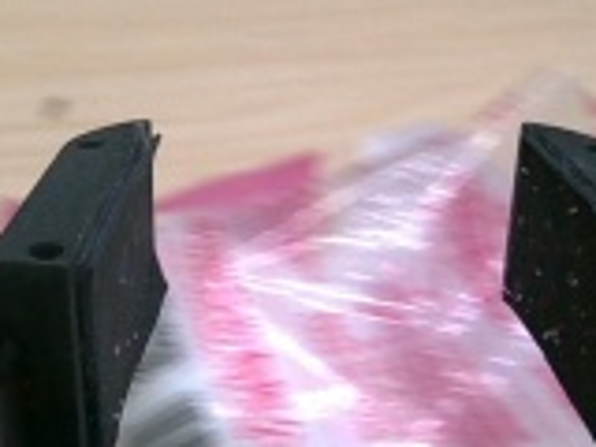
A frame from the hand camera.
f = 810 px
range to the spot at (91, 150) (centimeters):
10.2
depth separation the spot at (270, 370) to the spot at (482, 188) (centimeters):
4.0
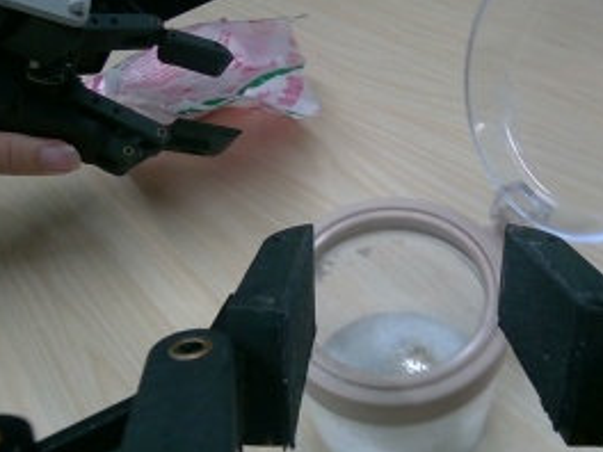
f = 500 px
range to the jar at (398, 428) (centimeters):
14.3
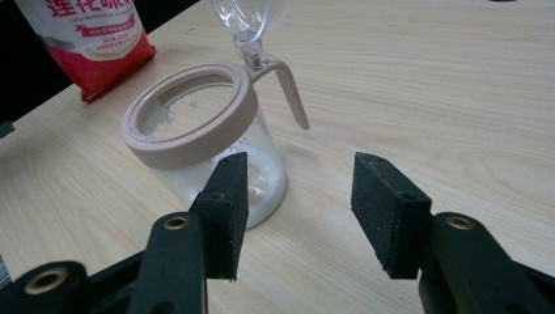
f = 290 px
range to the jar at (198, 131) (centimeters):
13.8
